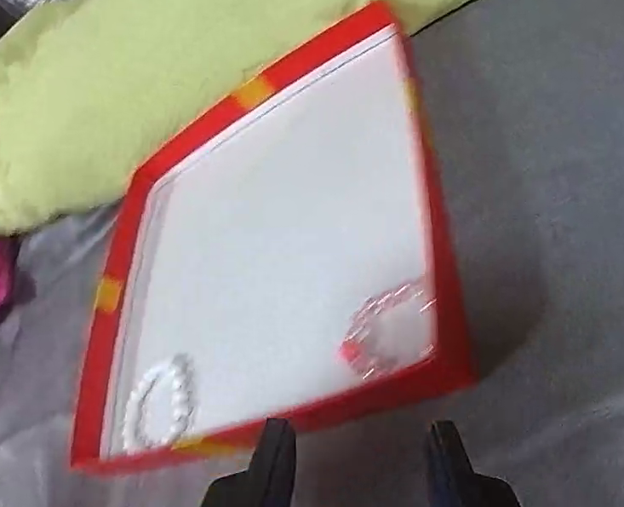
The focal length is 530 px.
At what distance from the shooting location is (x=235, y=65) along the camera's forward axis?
375mm

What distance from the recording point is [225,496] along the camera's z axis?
88 millimetres

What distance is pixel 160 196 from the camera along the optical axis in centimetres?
44.3

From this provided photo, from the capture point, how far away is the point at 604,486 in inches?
5.13

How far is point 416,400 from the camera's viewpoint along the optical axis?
0.617 ft

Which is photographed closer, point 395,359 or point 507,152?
point 395,359

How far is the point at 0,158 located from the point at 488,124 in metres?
0.465

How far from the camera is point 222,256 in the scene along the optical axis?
0.327 metres

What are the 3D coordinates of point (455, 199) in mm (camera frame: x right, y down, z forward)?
(65, -25, 233)

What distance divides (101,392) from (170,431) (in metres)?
0.095

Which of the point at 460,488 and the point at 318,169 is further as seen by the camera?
the point at 318,169

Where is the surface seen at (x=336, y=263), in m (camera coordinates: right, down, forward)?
(0.012, 0.005, 0.253)

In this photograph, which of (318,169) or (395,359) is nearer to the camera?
(395,359)

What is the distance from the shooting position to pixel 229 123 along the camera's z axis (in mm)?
404

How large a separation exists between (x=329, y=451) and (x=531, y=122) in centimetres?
17.6

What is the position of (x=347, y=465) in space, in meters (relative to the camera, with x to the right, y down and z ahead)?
(0.013, 0.084, 0.196)

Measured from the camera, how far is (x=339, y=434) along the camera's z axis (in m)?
0.207

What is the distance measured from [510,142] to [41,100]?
40.9 centimetres

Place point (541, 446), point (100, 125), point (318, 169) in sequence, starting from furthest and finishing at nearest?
point (100, 125) → point (318, 169) → point (541, 446)

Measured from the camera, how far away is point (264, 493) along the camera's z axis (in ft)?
0.288

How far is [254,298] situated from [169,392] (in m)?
0.080

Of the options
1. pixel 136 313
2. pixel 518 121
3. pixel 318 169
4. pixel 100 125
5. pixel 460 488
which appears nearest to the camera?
pixel 460 488

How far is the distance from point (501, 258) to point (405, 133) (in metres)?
0.100
